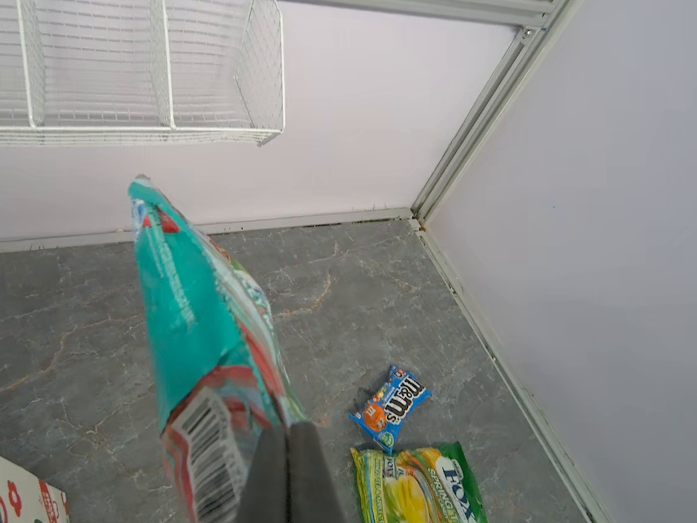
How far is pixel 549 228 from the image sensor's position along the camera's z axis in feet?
2.315

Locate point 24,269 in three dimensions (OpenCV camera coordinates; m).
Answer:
(-0.450, 0.012, 0.511)

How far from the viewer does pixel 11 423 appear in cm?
41.9

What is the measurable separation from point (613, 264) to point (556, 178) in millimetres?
137

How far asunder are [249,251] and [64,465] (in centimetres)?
36.2

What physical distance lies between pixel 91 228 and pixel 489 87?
2.252 feet

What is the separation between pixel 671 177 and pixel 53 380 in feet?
2.564

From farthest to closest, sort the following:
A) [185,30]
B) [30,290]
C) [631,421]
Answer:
[631,421] > [30,290] > [185,30]

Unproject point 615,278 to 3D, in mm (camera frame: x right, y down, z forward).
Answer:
(355, 16, 640)

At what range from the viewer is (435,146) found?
2.609 ft

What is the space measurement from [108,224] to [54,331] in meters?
0.179

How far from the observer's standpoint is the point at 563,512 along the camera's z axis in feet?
2.032

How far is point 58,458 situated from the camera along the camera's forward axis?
1.381ft

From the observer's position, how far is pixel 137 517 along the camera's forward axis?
16.72 inches

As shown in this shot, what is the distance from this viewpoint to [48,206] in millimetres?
525

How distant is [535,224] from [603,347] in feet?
0.611

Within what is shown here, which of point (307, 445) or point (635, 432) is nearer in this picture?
point (307, 445)

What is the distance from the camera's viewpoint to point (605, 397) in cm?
67.9

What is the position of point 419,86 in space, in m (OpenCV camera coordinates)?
(0.107, -0.261, 0.659)

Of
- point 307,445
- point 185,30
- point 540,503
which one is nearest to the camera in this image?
point 307,445

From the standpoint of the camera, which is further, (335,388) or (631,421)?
(631,421)

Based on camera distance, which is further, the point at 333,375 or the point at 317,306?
the point at 317,306

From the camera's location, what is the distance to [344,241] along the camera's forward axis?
762 millimetres
